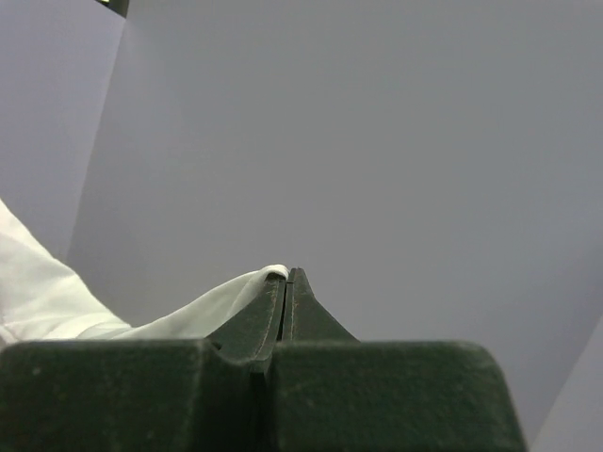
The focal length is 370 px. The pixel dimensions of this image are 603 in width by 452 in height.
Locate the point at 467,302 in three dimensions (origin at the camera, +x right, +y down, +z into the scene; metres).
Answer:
(0.307, 0.140, 0.691)

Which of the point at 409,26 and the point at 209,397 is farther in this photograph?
the point at 409,26

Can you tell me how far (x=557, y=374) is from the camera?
0.650 meters

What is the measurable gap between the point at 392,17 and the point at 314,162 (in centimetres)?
30.2

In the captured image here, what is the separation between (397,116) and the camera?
0.690 meters

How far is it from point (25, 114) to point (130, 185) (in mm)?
262

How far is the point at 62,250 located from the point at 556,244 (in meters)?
1.177

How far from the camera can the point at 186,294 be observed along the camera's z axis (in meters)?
0.922

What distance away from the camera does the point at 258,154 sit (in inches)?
31.88

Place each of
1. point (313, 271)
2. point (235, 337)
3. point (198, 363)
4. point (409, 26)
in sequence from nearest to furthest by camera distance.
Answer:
point (198, 363), point (235, 337), point (409, 26), point (313, 271)

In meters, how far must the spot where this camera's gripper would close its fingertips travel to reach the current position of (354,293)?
0.639

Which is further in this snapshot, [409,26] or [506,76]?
[409,26]

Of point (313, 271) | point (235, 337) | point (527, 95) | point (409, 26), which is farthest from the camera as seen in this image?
point (313, 271)

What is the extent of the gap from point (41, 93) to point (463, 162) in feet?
2.993

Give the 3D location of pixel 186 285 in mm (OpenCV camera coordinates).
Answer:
(-294, 144, 919)

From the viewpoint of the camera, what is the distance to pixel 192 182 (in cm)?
87.9

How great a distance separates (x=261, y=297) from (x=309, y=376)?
0.262 feet

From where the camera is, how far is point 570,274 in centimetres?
62.0

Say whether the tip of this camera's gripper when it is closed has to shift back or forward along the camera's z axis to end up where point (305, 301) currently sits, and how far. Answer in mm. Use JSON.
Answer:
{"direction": "back", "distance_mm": 44}

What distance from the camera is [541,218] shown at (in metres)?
0.624

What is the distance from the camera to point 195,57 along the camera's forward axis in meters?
0.836

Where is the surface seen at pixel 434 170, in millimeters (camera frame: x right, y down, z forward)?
(241, -105, 679)

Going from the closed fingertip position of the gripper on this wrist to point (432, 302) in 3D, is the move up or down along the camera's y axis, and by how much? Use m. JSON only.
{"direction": "down", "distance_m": 0.125}

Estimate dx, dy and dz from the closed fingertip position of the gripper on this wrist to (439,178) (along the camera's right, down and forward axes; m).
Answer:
(0.255, -0.111, 0.529)

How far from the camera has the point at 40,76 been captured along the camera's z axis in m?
0.809

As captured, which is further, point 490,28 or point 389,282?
point 389,282

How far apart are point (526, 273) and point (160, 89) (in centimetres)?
87.5
